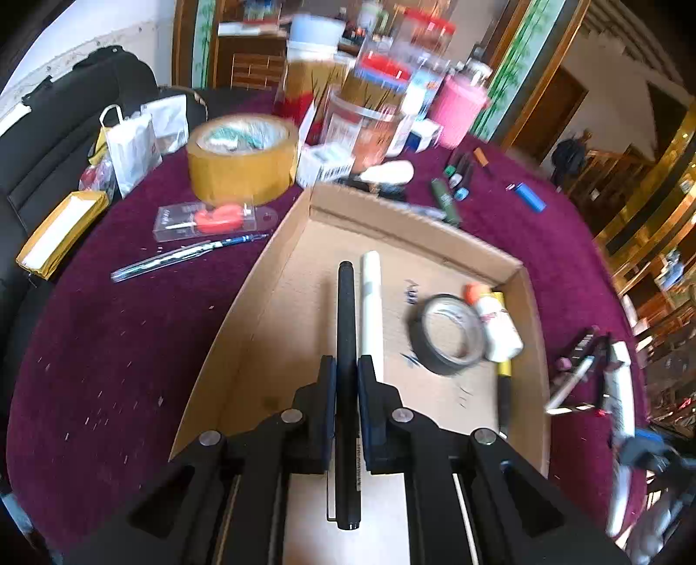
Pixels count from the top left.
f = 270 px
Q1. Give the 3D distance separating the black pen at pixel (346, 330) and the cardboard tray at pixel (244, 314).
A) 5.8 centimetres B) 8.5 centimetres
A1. A

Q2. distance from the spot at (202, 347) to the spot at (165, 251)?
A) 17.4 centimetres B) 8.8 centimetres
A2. B

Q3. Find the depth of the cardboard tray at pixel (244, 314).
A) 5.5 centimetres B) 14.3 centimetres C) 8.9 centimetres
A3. B

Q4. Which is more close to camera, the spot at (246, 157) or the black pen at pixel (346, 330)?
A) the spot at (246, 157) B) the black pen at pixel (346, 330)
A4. B

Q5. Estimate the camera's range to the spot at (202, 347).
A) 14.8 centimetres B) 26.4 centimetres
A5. A

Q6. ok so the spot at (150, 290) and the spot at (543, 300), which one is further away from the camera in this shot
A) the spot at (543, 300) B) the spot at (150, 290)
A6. A

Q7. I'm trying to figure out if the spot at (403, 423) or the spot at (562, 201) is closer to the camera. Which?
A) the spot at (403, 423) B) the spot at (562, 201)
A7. A

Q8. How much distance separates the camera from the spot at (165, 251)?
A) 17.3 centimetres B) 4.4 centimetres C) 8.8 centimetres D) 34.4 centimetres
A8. A

